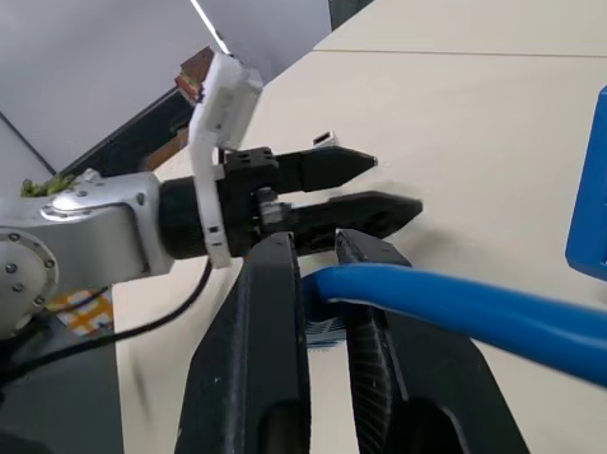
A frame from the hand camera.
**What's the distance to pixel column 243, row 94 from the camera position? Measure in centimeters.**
24.0 centimeters.

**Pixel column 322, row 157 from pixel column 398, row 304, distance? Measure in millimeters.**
245 millimeters.

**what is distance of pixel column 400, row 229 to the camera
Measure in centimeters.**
29.7 centimeters.

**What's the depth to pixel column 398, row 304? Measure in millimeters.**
64 millimeters.

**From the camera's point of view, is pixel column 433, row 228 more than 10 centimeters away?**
Yes.

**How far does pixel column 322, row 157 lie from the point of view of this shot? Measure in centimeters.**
30.4 centimeters.

